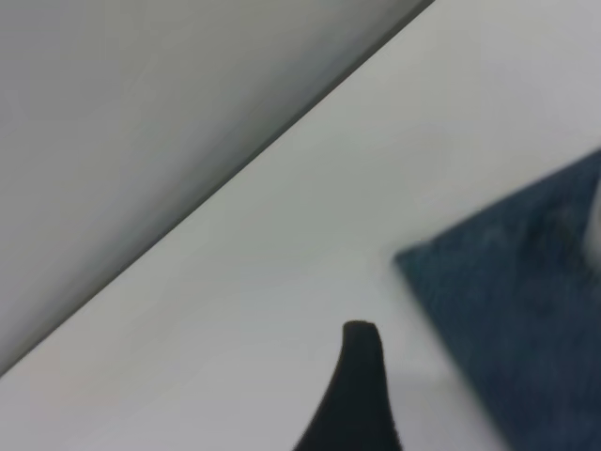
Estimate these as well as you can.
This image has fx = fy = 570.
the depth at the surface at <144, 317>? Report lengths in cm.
58 centimetres.
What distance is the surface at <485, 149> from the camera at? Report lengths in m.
0.50 metres.
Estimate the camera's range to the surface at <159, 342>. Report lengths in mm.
561 millimetres.
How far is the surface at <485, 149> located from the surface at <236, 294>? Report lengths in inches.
10 inches.
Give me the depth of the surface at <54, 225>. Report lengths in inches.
22 inches.
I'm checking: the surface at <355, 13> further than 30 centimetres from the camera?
Yes.
